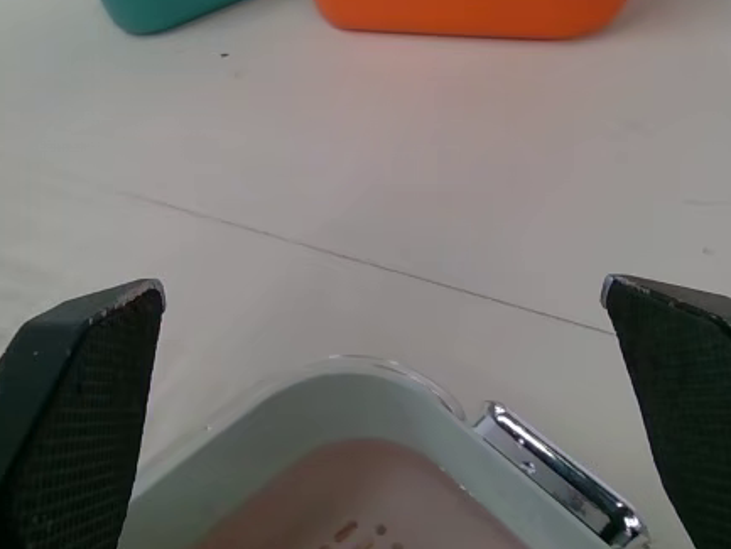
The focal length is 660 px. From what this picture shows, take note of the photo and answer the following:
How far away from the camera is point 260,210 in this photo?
1.190 ft

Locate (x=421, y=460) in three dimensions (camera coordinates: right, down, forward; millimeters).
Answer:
(17, 57, 208)

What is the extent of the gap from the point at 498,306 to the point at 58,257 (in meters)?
0.244

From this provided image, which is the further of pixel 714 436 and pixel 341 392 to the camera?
pixel 341 392

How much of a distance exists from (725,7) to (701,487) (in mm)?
429

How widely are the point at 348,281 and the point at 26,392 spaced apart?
257 mm

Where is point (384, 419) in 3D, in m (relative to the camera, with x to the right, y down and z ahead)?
(0.005, 0.043, 0.199)

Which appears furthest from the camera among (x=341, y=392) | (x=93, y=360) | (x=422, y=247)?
(x=422, y=247)

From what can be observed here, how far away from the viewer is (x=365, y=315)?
0.301 m

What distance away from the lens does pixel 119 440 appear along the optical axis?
0.257 feet

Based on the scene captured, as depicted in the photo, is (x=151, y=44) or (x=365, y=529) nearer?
(x=365, y=529)

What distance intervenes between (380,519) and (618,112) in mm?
262

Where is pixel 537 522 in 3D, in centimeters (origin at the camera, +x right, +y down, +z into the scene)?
(4.3, 6.3, 17.1)

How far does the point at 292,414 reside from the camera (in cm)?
20.2

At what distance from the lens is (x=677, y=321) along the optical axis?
8.4cm

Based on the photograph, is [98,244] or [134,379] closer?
[134,379]

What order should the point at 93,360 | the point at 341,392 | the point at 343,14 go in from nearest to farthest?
the point at 93,360
the point at 341,392
the point at 343,14

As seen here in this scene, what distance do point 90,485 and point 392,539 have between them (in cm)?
16.0

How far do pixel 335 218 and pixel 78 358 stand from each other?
11.16 inches

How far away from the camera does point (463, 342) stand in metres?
0.282

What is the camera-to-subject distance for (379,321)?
29.8cm

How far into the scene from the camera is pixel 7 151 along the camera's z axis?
1.479 ft

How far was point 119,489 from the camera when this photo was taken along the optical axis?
0.078 metres
